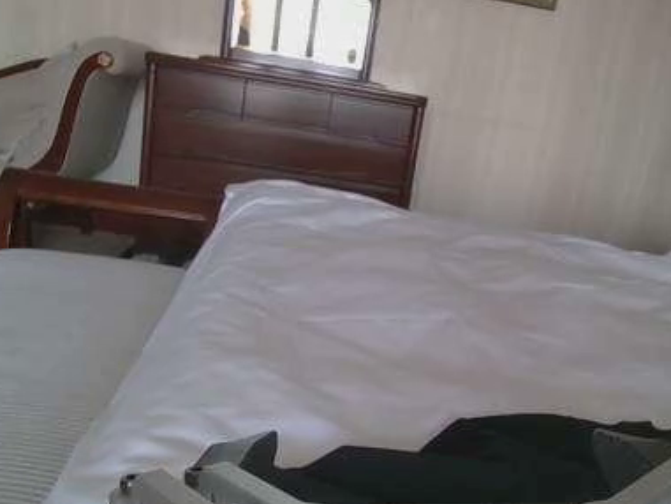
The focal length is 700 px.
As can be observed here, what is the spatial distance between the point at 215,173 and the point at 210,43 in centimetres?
72.9

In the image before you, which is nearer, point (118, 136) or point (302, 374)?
point (302, 374)

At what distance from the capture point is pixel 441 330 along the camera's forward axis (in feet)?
2.469

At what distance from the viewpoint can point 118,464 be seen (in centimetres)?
45.0

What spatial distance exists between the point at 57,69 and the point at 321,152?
1.068m

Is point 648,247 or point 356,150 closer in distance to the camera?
point 356,150

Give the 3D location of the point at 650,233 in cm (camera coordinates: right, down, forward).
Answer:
(169.6, -10.1, 360.7)

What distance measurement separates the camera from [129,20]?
131.05 inches

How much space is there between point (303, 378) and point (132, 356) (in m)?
0.500

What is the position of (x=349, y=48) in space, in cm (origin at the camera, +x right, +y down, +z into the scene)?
(7.3, -95.7, 333.7)

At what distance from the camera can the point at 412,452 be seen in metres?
0.488

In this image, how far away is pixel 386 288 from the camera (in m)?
0.888

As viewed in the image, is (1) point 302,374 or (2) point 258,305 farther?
(2) point 258,305

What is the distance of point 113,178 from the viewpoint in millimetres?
3427

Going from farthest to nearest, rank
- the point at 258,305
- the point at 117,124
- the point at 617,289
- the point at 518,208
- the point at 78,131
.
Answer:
1. the point at 518,208
2. the point at 117,124
3. the point at 78,131
4. the point at 617,289
5. the point at 258,305

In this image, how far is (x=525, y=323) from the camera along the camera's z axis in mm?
833

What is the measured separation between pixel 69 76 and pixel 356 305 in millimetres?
2234

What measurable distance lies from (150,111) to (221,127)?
0.945 feet

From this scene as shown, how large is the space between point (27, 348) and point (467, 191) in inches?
110.57

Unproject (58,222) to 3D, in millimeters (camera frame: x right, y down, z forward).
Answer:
(-1277, -130, 3367)

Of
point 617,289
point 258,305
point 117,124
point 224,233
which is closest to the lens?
point 258,305

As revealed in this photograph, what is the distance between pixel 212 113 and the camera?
9.740ft

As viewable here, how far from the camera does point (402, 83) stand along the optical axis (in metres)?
3.415
